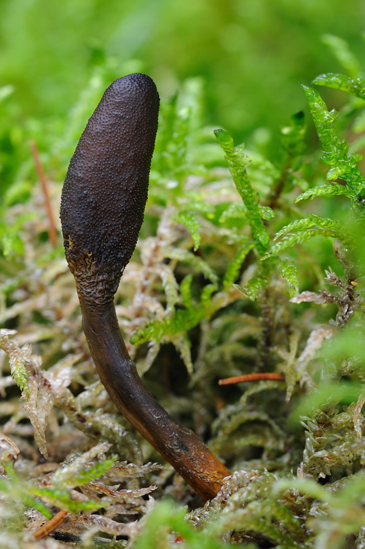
In this picture, how far from the camera is the dark brown fungal club (inches)?

3.0

Camera distance of the orange stick on ground seen at x=44, y=190 (inches)?

4.2

How far from the point at x=326, y=426 is the dark brown fungal club seen at x=109, y=252 (inches)?

1.3

